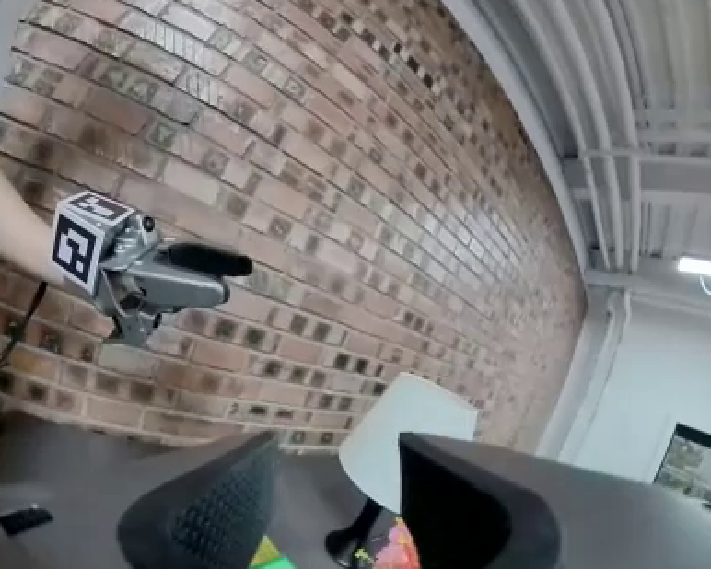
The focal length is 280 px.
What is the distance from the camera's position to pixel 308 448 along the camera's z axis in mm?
714

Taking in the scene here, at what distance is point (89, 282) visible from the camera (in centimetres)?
19.1

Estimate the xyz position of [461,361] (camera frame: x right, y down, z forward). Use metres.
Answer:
(0.458, 0.329, 1.133)

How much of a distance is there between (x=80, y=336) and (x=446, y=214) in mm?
1031

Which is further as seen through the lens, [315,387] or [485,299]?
[485,299]

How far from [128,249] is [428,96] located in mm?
932

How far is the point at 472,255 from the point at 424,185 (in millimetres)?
382

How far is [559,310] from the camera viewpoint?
2079mm

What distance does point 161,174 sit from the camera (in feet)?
1.376

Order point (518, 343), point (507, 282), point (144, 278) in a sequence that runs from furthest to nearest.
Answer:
point (518, 343) → point (507, 282) → point (144, 278)

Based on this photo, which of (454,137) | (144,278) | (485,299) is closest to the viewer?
(144,278)

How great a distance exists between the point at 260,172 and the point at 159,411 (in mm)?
544

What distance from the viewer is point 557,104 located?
153.2cm

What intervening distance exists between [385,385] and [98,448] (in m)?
0.777

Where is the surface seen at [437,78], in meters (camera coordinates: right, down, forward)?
(0.284, -0.700, 0.813)

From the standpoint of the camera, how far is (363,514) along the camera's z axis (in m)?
0.407

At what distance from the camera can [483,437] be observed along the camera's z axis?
1.519m

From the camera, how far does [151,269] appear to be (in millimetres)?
208

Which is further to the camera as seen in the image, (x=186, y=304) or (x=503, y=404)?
(x=503, y=404)

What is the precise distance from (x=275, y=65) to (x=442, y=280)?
80.2 centimetres

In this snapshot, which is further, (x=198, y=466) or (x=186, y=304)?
(x=186, y=304)

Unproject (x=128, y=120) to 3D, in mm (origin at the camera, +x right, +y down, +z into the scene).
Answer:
(-397, -299, 364)

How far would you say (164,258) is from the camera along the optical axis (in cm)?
24.7
